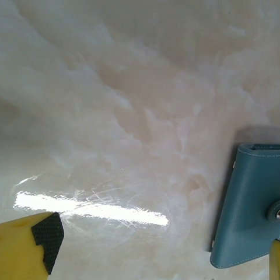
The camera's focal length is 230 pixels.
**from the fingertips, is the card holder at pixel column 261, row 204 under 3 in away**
No

